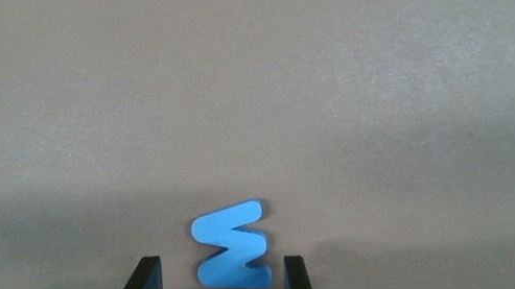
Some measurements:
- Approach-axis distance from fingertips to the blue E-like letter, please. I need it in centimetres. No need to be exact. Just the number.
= 1
